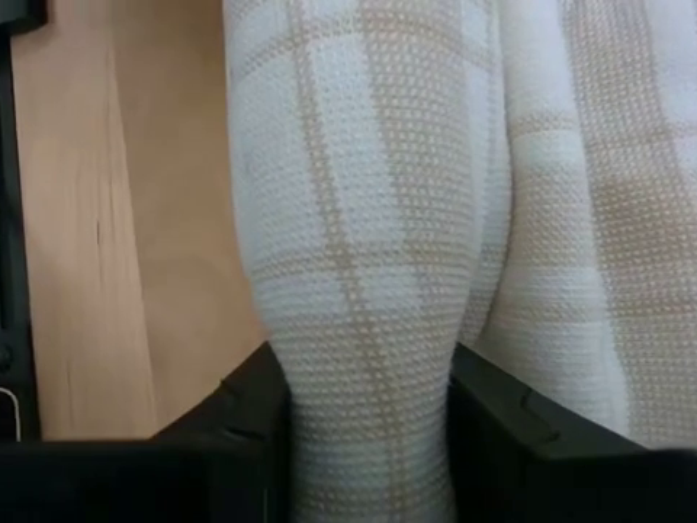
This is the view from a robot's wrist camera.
Of the roll at (355, 334) and the point at (13, 432), nearest the camera position is the roll at (355, 334).
Measured from the camera, the point at (344, 74) is 0.068 m away.
Measured from the camera, the point at (565, 273) sits behind the point at (334, 308) by 0.036 m.
The depth of the point at (366, 163) is 0.067 m.
